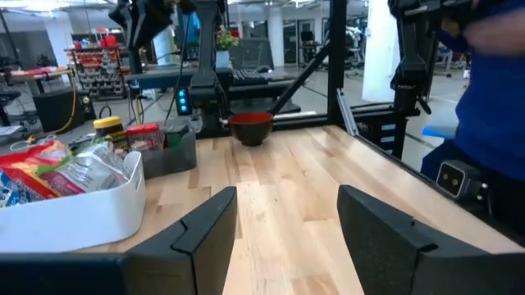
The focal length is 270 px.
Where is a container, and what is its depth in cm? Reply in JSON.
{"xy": [108, 125], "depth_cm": 52.2}
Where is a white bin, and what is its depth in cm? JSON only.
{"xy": [68, 224], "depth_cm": 32.9}
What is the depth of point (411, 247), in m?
0.061
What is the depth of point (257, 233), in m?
0.361
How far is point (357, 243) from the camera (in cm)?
8.9
